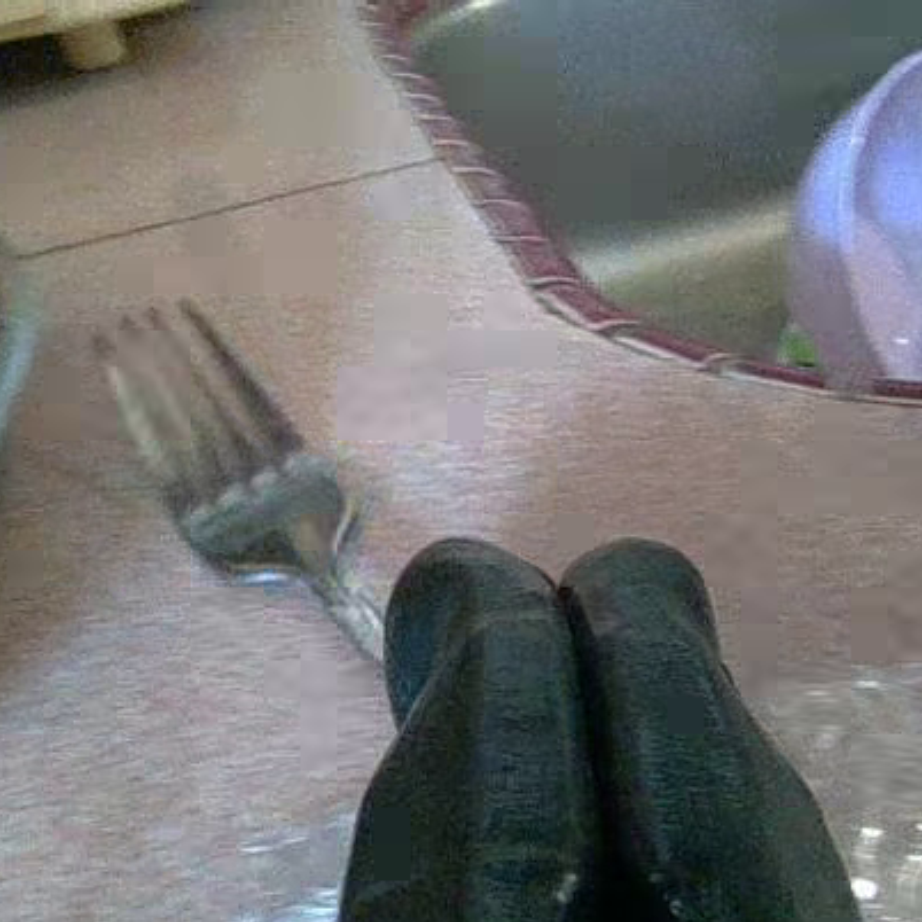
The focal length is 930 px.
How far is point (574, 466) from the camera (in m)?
0.143
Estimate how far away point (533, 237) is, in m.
0.193
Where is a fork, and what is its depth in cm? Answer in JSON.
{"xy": [258, 503], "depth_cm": 14.1}
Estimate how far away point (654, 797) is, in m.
0.061
